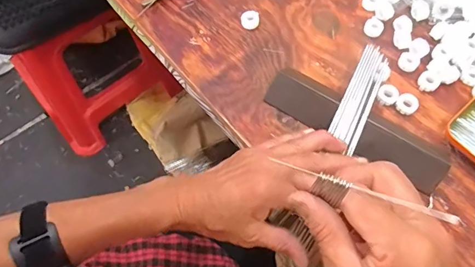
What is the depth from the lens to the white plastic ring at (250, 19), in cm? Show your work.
Opposite edges: (250, 10), (250, 30)
Actual size across the line of sight ≈ 2.5 cm
Size in the image = 30 - 10 = 20 px
Focal length ≈ 420 px
Depth = focal length * actual size / size in the image = 420 * 2.5 / 20 = 52.5 cm
